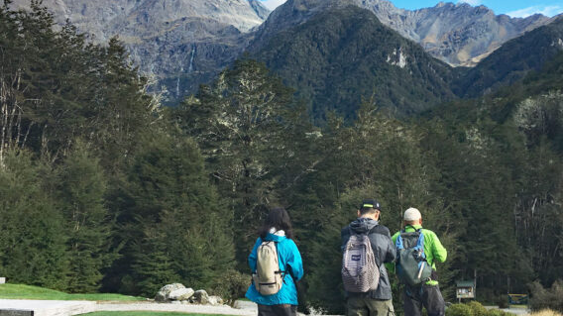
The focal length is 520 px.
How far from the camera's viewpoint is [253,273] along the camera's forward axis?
21.2 feet

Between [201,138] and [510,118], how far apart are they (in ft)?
156

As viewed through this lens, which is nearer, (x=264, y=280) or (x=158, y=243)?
(x=264, y=280)

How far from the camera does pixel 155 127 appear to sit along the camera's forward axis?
5104 cm

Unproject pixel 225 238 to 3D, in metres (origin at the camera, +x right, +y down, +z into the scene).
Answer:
(-3.83, 5.52, 35.46)

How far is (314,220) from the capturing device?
46106 mm

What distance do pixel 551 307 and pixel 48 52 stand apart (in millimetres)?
44714

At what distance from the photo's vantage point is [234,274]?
2889 cm

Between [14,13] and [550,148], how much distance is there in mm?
60096

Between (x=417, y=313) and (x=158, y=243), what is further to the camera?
(x=158, y=243)

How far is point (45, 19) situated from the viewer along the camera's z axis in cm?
4813

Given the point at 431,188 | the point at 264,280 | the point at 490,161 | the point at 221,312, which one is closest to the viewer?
the point at 264,280

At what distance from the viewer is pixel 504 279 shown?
50.7m

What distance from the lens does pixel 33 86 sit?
4598cm

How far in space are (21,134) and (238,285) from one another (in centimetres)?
2930

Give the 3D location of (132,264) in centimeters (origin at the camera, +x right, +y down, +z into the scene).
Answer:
(-1007, 725, 3498)

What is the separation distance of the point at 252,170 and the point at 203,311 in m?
31.5

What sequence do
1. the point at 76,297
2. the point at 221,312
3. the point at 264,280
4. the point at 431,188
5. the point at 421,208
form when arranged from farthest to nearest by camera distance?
the point at 431,188 → the point at 421,208 → the point at 76,297 → the point at 221,312 → the point at 264,280

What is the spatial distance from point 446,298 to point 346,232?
99.4 ft

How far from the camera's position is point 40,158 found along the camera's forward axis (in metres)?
45.2

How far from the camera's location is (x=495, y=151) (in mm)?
57981

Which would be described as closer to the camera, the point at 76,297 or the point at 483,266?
the point at 76,297

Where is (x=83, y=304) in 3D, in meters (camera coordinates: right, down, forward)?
(-4.54, 3.38, 11.88)
